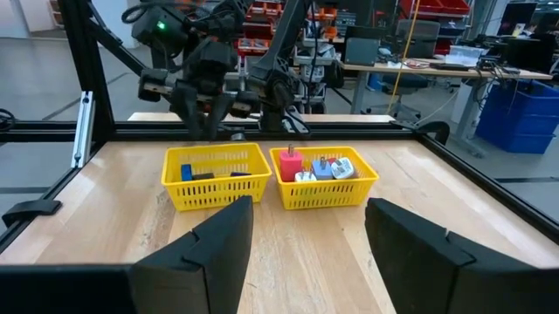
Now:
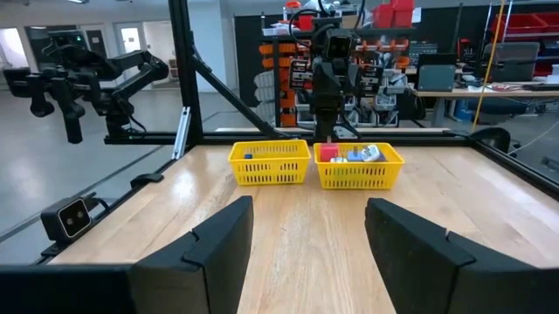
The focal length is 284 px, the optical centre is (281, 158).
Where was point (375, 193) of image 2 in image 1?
[344, 210]
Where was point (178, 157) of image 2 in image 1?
[81, 164]
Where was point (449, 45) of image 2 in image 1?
[366, 16]
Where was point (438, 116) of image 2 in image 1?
[360, 88]
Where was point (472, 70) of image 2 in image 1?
[389, 44]
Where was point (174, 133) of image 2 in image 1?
[69, 125]
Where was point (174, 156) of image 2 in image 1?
[75, 163]
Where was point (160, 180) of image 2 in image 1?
[55, 211]
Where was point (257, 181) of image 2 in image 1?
[202, 205]
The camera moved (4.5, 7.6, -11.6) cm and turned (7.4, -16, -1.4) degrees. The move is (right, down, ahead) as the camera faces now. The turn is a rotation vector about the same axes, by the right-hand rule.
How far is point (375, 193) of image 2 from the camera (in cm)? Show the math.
Match in image 1: (344, 210)
Lens distortion: small
With the camera's turn undone = (344, 210) rotated by (-7.4, 16, 1.4) degrees = (437, 260)
Disparity in y = 260 - 193 = 67 px
Pixels from centre = 260 - 158 = 102 px
Depth = (focal length · move down - pixels from centre · move ahead) / disparity = (284 · 7.6 - 102 · (-11.6)) / 67 = (2158.4 - (-1183.2)) / 67 = 3341.6 / 67 = 49.9 cm
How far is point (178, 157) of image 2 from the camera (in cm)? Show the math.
Match in image 1: (81, 164)
Lens distortion: small
With the camera's turn undone = (81, 164) rotated by (-7.4, 16, 1.4) degrees = (181, 194)
Disparity in y = 194 - 157 = 37 px
Pixels from centre = 194 - 158 = 36 px
Depth = (focal length · move down - pixels from centre · move ahead) / disparity = (284 · 7.6 - 36 · (-11.6)) / 37 = (2158.4 - (-417.6)) / 37 = 2576 / 37 = 69.6 cm
